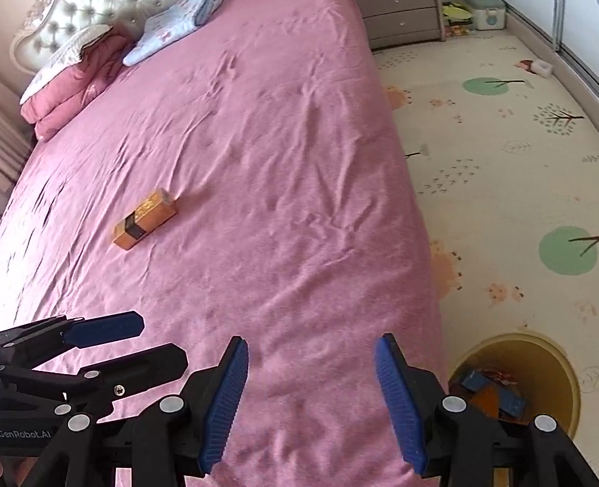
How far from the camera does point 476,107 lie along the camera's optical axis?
1.021 meters

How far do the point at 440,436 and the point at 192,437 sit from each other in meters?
0.064

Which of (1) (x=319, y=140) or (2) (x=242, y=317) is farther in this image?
(1) (x=319, y=140)

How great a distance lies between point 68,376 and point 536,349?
0.627 m

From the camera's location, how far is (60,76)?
1085mm

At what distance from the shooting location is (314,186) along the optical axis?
0.420 m

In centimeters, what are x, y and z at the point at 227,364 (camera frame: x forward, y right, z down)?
(10.2, -2.4, 4.0)

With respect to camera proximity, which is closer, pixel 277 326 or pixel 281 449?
pixel 281 449

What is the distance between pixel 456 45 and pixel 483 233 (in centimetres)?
108.3

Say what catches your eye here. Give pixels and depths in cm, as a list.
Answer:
- small storage box (484,10): 115.2 cm
- nightstand (400,10): 117.7 cm
- yellow bin (545,371): 44.5 cm
- patterned play mat (524,171): 84.0 cm

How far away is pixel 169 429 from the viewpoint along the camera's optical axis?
0.068m

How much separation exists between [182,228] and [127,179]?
27.8cm

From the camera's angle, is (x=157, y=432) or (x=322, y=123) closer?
(x=157, y=432)

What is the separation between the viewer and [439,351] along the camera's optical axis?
303mm

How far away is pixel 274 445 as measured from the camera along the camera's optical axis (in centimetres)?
27.9

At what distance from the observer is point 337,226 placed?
0.380 meters

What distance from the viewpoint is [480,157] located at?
921mm

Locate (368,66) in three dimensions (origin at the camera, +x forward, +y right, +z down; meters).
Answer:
(0.536, 0.126, -0.334)
